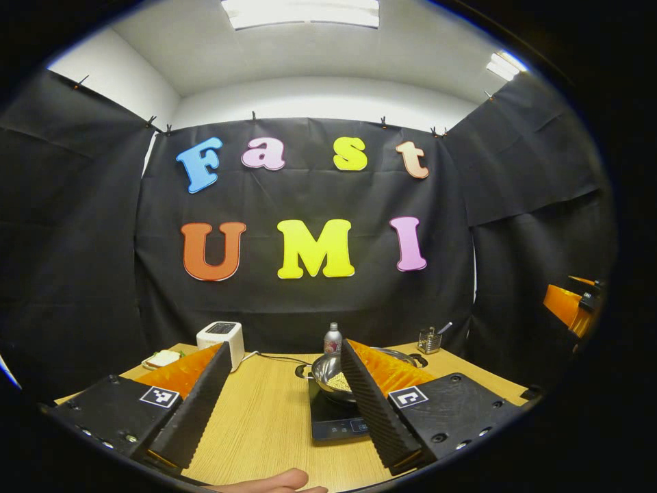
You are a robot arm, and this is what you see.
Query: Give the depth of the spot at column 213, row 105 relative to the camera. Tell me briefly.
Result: 49.5in or so.
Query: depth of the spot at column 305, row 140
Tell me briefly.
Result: The spot at column 305, row 140 sits about 45.5in away.
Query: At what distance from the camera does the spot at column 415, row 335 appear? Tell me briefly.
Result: The depth is 38.7in.
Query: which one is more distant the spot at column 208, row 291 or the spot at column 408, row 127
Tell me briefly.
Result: The farther one is the spot at column 408, row 127.
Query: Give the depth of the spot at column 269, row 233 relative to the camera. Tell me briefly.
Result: About 39.4in.
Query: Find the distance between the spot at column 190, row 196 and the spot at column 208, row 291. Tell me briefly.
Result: I'd say 22.0in.
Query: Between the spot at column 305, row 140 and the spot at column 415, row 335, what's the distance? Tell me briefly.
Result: ~53.8in
